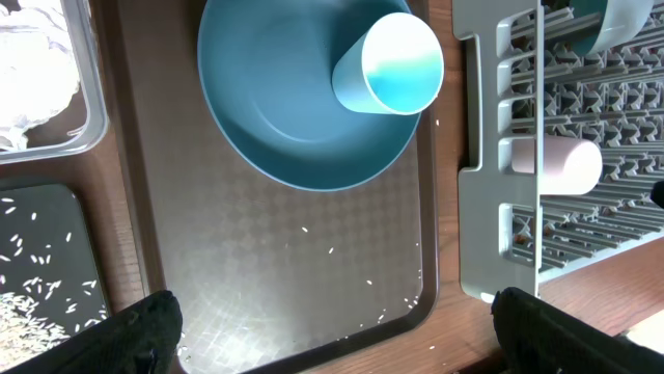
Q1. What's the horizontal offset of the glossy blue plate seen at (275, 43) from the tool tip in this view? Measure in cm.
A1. 5 centimeters left

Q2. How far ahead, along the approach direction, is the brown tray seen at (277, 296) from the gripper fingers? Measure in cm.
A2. 18 centimeters

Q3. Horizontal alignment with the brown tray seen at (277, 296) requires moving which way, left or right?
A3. left

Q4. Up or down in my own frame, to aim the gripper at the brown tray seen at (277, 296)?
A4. down

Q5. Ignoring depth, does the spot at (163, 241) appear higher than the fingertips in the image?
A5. yes

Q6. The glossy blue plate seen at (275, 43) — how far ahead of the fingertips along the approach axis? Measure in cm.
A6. 26 centimeters

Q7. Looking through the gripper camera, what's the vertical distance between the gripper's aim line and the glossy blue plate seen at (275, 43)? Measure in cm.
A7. 6 centimeters up

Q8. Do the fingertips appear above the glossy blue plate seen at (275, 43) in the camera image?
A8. no

